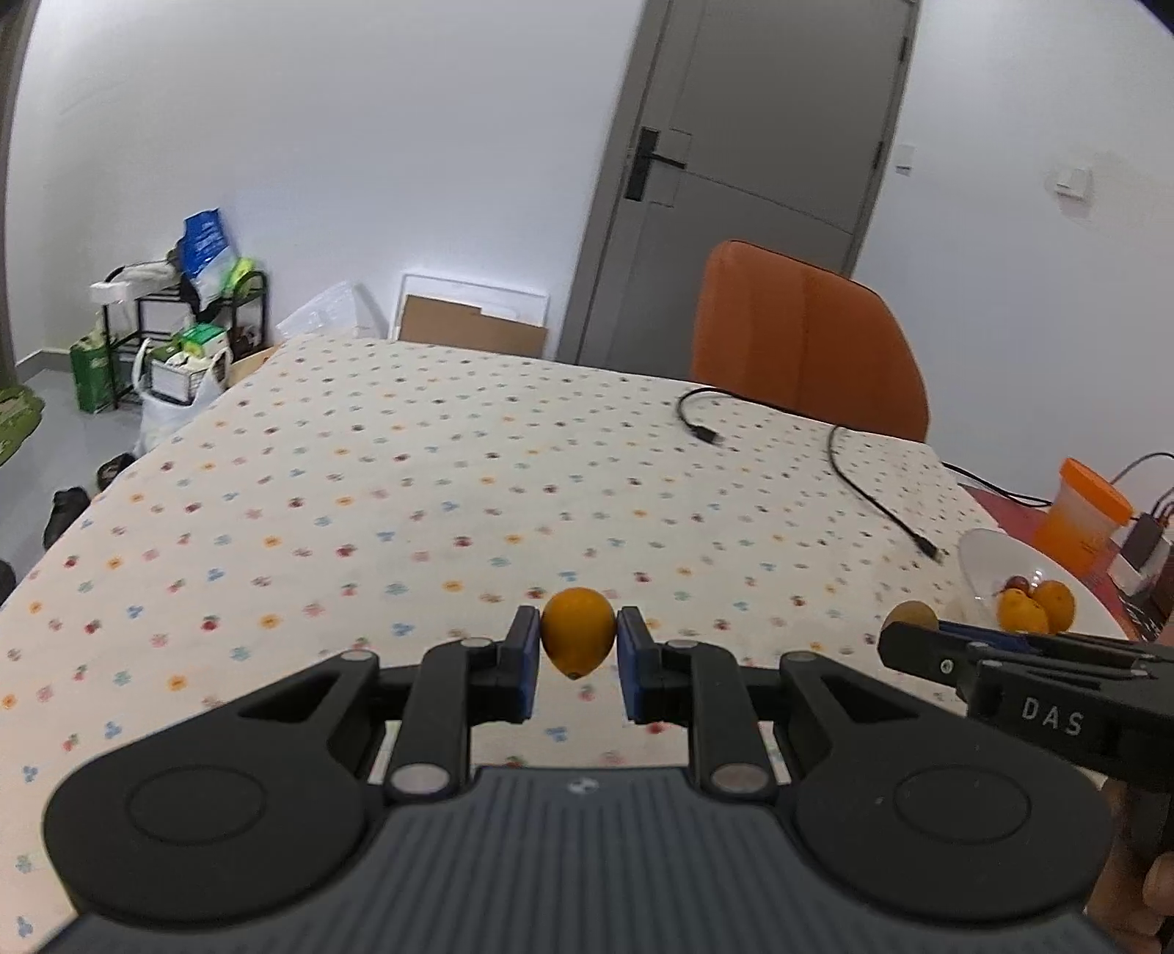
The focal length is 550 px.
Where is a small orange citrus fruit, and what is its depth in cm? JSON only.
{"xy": [578, 641], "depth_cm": 14.5}
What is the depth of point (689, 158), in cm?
139.4
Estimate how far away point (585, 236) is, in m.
1.511
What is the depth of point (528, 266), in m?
1.563
